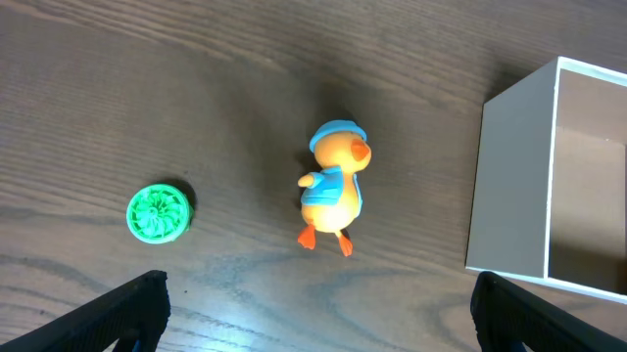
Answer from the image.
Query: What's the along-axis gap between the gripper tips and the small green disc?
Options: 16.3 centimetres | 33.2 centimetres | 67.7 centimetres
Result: 16.3 centimetres
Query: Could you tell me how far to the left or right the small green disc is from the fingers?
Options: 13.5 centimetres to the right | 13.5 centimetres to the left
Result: 13.5 centimetres to the left
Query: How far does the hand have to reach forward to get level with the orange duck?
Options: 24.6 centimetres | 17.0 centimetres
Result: 17.0 centimetres
